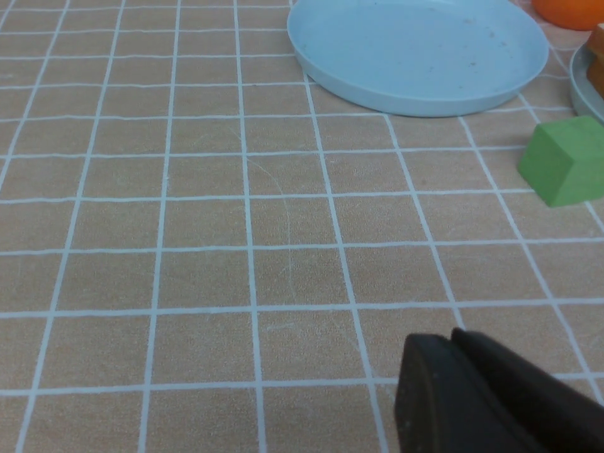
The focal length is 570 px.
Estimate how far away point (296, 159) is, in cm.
35.5
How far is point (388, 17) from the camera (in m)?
0.48
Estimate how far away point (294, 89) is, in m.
0.41
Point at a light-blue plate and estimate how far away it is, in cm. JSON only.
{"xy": [418, 57], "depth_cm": 44.1}
